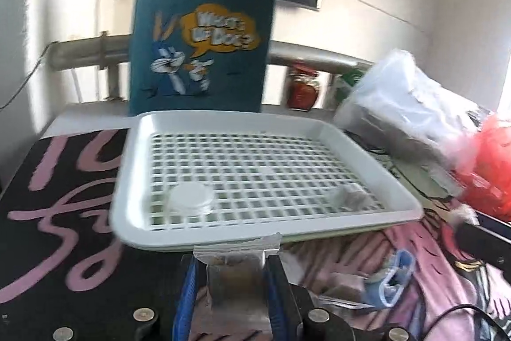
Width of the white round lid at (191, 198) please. ~3.9cm
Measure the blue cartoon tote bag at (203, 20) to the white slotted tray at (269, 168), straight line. ~30.0cm
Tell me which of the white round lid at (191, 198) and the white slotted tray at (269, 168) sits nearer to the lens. The white round lid
